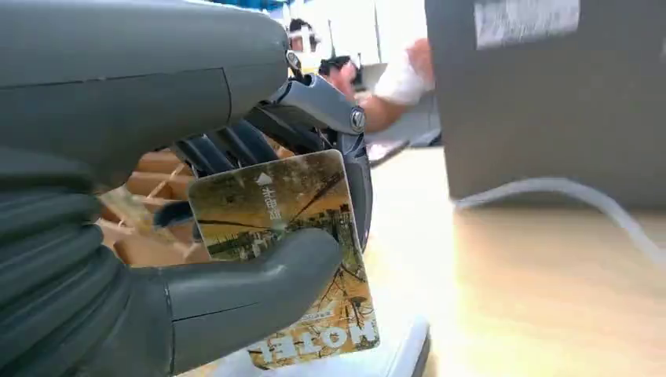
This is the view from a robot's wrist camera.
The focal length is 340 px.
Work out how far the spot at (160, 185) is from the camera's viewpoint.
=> 29.4 centimeters
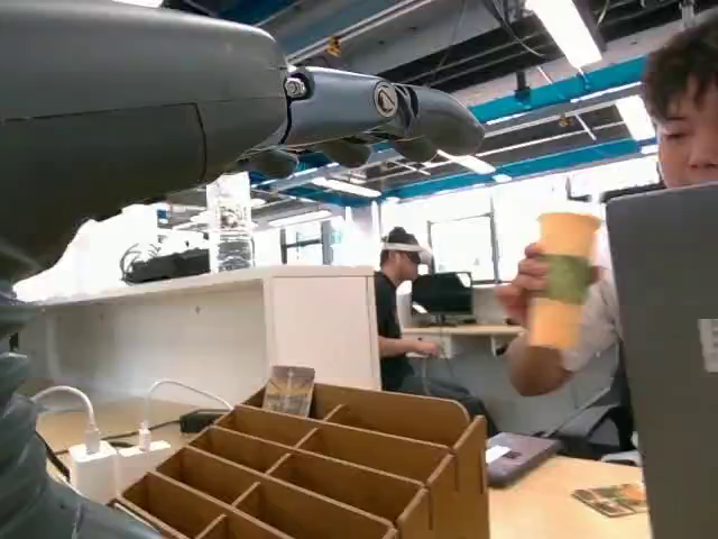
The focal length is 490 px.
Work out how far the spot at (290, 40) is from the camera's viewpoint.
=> 278.9 centimeters
